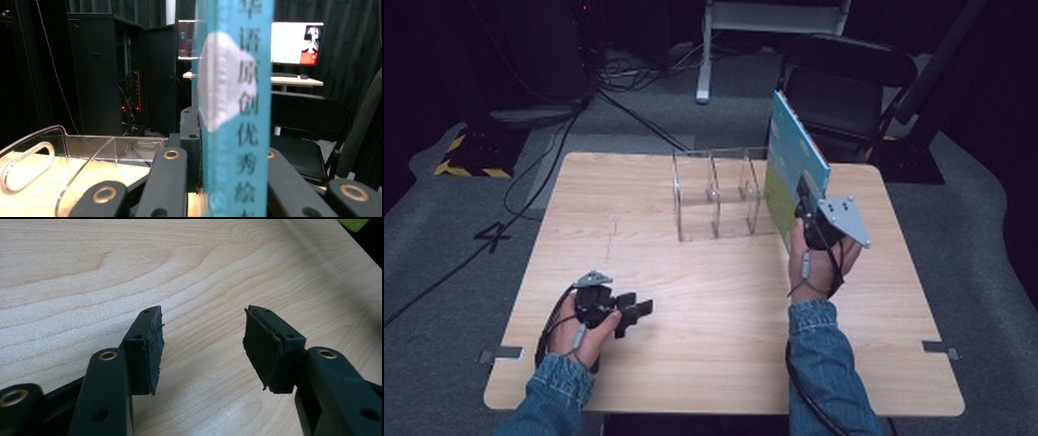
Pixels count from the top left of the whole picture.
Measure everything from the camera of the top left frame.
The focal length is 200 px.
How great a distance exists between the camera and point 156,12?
209.1cm

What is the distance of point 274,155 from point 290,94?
78.5cm

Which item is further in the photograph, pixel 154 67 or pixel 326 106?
pixel 154 67

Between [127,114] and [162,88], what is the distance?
16.62 inches

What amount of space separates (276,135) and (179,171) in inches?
50.83

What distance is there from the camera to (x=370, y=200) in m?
0.05

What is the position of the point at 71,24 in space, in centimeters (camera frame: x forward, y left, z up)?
(141.2, 86.5, 60.5)

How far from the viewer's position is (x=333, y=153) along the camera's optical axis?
2.811 ft

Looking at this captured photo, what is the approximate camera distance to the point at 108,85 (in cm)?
155.5

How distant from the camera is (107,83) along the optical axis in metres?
1.55

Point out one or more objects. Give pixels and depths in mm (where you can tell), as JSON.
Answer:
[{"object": "monitor", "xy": [298, 42], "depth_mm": 1713}, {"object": "clear rack", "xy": [67, 154]}]

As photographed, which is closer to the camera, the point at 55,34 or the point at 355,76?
the point at 55,34

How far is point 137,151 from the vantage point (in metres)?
0.29

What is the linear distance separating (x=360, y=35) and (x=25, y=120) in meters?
2.80

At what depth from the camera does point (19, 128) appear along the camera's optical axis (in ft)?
4.14

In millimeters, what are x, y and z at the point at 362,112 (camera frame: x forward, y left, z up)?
(1064, -941, -23)

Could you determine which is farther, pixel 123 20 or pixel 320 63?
pixel 320 63

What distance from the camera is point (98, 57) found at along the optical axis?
1486 mm
